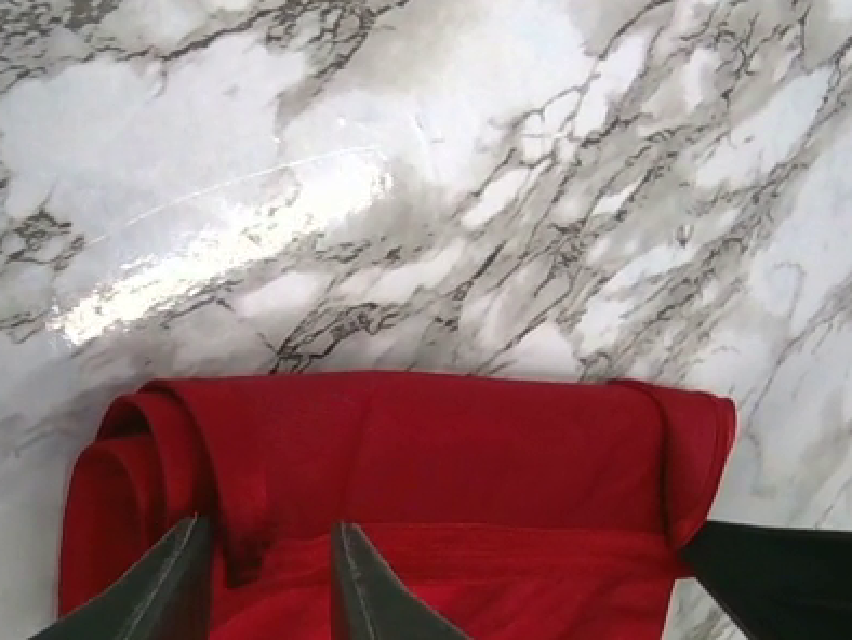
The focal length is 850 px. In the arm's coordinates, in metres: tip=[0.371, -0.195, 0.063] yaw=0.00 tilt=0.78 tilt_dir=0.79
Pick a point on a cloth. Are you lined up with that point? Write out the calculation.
Cloth: at (535, 509)
Where the gripper would land if lowered straight down: (202, 496)
Offset right in the image ~ 0.112 m
Offset up in the image ~ -0.036 m
Image right, in the arm's axes = (cos(yaw), sin(yaw)) = (cos(0.00), sin(0.00)) = (1.000, 0.000)
Image up, in the arm's axes = (-sin(yaw), cos(yaw)) = (0.000, 1.000)
Move = offset right * image right + offset up * image up = 0.112 * (1.000, 0.000) + (-0.036) * (0.000, 1.000) = (0.112, -0.036) m
Target = tip + move = (0.371, -0.195) + (0.112, -0.036) = (0.483, -0.231) m
Distance to move = sqrt(0.112**2 + (-0.036)**2) = 0.118 m
Lined up (within 0.02 m)? 0.118 >= 0.02, so no
